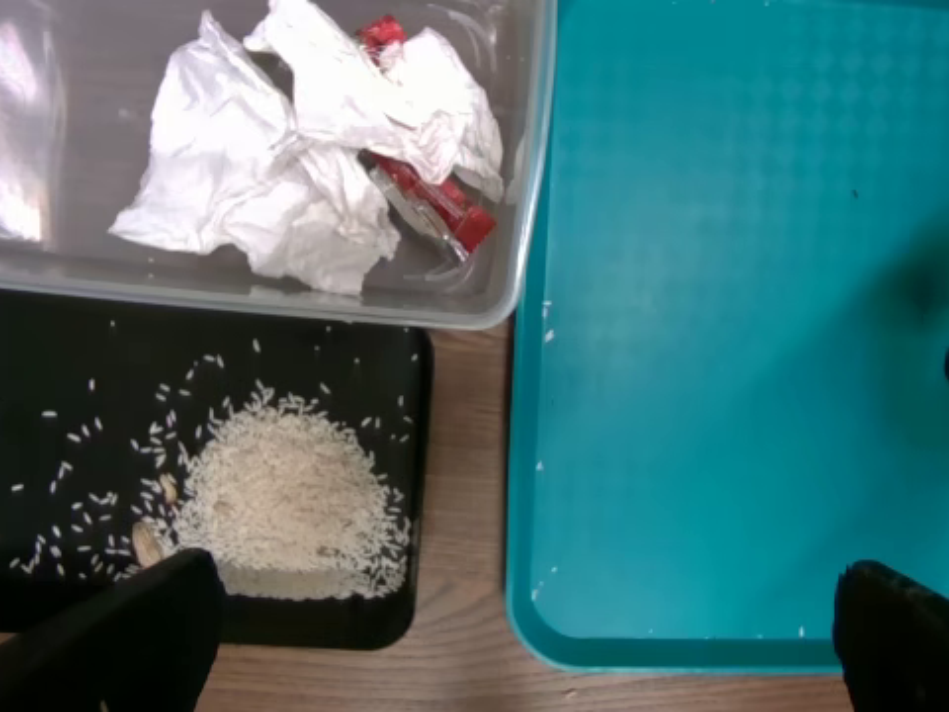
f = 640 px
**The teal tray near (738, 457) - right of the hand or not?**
yes

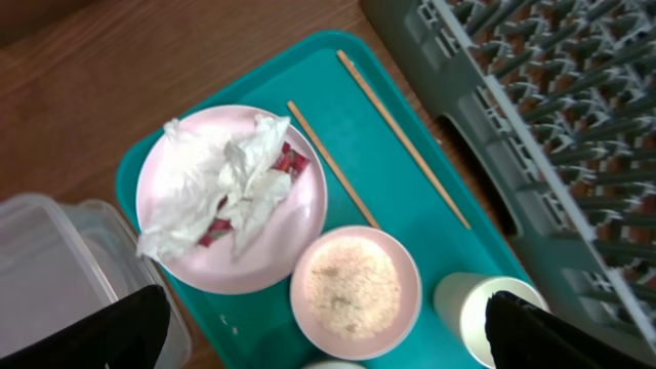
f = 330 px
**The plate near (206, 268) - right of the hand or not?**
no

